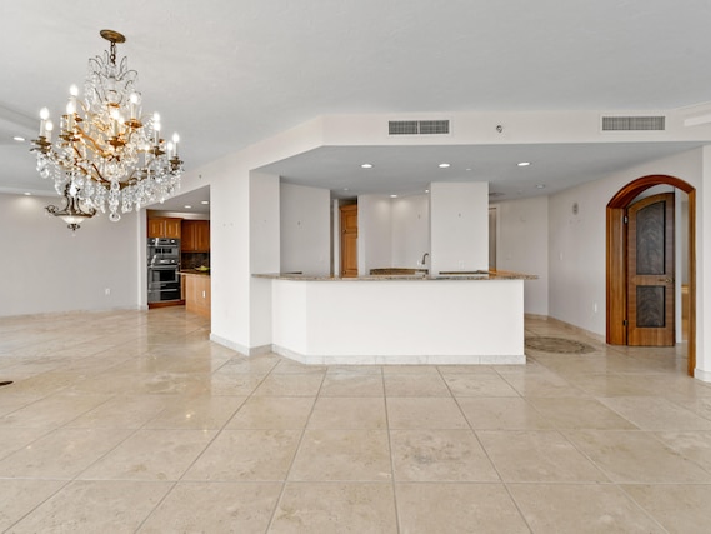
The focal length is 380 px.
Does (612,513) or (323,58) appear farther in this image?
(323,58)

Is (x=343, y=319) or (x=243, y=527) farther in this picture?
(x=343, y=319)

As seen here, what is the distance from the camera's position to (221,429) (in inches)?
114

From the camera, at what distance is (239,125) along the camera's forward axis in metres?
4.18

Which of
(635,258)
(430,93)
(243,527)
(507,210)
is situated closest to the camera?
(243,527)

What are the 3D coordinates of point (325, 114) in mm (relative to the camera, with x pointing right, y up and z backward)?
(-302, 1531, -3846)

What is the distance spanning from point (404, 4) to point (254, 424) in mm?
3044

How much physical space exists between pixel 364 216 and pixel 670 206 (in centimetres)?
483

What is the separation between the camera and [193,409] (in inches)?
129

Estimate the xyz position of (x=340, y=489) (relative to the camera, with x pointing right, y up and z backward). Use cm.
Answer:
(-8, -124, -214)

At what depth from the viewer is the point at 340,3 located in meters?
2.20

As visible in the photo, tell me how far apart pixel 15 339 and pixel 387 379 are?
6100mm

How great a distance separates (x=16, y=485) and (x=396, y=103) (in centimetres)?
390

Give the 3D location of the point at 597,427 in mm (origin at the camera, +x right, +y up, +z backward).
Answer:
(1839, -1214, -2902)

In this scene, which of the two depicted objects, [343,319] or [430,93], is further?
[343,319]

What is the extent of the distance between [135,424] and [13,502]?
3.15ft

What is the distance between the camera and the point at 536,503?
2.01 metres

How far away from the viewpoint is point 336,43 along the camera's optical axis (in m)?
2.60

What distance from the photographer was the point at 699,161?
13.3ft

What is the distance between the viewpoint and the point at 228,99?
3.49 metres

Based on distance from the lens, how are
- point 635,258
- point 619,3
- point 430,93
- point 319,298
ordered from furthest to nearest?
point 635,258
point 319,298
point 430,93
point 619,3

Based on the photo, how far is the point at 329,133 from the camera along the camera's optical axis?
12.7 feet

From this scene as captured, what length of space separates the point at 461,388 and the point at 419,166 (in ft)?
9.00
